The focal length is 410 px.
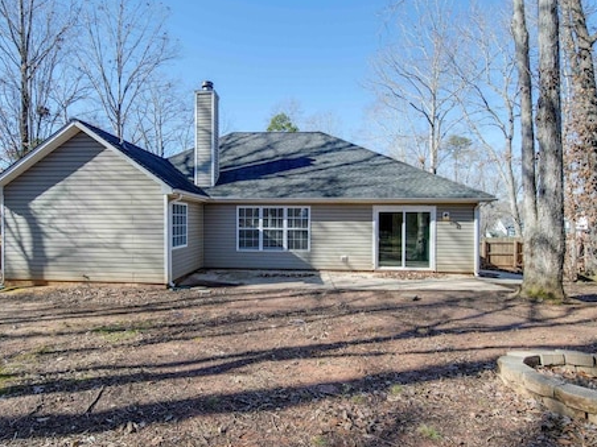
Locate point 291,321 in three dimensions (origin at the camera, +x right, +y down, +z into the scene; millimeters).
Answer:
(-131, 1539, 6446)

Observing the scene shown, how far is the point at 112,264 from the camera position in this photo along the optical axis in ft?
30.9

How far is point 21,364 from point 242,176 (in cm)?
935

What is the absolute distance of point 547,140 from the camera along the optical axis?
7.97 m

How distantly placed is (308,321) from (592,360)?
351 centimetres

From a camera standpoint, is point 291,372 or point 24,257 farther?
point 24,257

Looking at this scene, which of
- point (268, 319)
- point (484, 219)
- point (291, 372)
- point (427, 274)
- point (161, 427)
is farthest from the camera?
point (484, 219)

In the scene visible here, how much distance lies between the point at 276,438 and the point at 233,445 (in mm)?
322

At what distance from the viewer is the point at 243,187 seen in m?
12.2

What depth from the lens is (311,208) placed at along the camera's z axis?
39.6 feet

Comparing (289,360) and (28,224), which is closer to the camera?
(289,360)

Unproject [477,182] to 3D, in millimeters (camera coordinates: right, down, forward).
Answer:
(17162, -3941, 41145)

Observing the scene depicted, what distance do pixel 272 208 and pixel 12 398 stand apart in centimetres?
907

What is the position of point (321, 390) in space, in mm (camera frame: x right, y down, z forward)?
(204, 1560, 3827)

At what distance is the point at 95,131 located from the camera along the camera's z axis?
30.0 feet

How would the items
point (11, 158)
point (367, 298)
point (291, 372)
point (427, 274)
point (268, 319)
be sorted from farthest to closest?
point (11, 158) → point (427, 274) → point (367, 298) → point (268, 319) → point (291, 372)

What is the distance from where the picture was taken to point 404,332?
583 centimetres

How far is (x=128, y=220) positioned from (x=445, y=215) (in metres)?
8.50

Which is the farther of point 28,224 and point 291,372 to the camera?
point 28,224

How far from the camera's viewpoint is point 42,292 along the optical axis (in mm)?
8721

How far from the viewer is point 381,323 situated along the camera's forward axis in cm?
630

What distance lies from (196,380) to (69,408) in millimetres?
1143

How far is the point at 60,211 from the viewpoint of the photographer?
9.34 metres
